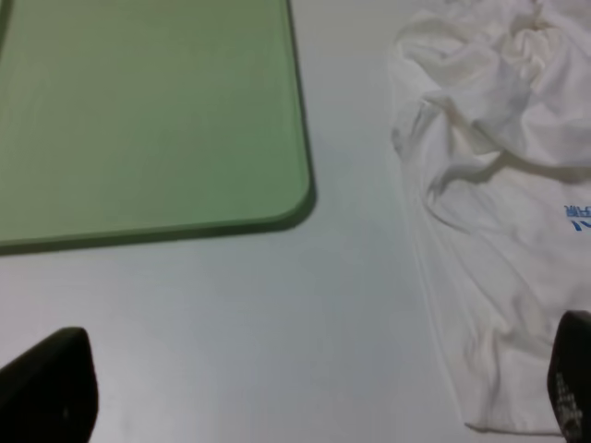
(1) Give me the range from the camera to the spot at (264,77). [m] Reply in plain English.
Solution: The spot at (264,77) sits 0.474 metres from the camera.
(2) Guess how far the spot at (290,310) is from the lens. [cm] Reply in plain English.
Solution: The distance between the lens and the spot at (290,310) is 36.5 centimetres.
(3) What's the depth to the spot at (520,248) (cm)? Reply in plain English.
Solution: The distance from the camera to the spot at (520,248) is 38.4 centimetres.
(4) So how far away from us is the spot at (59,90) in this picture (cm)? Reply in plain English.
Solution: In this image, the depth of the spot at (59,90) is roughly 46.6 centimetres.
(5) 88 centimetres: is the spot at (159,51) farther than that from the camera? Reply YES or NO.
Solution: NO
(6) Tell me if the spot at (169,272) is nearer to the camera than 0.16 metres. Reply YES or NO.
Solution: NO
